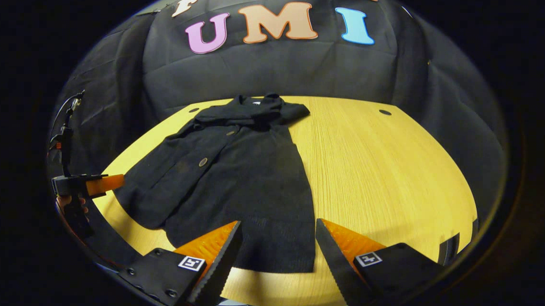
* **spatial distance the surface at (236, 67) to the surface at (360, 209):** 81 cm.
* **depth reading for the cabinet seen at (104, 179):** Not in the image.
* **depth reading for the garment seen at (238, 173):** 24 cm.
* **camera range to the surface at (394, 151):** 27 cm.
